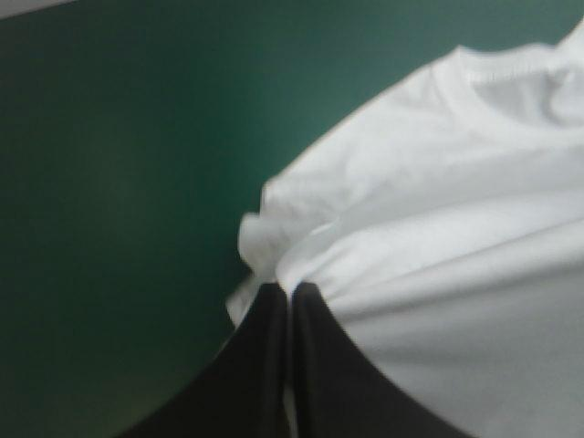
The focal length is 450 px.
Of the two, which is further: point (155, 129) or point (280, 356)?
point (155, 129)

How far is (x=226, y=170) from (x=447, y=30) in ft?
0.76

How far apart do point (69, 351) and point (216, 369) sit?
0.33 metres

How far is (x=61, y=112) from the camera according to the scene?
42.2 centimetres

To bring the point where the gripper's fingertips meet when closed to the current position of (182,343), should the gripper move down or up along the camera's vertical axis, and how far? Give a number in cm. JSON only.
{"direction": "down", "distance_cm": 8.1}

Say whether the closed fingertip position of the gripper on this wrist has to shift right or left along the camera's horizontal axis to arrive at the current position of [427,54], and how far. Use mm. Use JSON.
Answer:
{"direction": "right", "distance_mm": 120}

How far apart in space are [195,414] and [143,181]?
351mm

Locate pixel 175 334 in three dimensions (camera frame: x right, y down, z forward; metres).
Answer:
(-0.087, 0.107, 0.350)

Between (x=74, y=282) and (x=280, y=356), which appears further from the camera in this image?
(x=74, y=282)

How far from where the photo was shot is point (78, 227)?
0.39 metres

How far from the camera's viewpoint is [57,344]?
35.9 centimetres

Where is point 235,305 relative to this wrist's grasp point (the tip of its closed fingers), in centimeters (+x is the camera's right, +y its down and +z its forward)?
(-4.1, 5.1, 22.4)

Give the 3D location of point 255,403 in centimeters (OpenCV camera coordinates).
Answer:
(-0.5, 3.0, 6.6)

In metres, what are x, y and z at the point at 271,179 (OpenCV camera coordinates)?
(-0.014, -0.015, 0.376)

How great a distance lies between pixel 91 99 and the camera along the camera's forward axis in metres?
0.42

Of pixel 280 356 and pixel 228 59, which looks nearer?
pixel 280 356

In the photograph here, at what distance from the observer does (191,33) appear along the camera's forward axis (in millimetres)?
432

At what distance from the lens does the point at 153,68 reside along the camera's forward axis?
1.395ft

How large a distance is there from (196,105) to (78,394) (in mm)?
253

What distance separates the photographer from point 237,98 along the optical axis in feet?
1.33

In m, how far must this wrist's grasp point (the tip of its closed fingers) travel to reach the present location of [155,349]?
0.27

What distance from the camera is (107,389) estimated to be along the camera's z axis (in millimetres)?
344

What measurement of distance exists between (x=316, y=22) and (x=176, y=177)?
19.2cm

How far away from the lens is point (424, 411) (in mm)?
65

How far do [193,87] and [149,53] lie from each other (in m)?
0.06
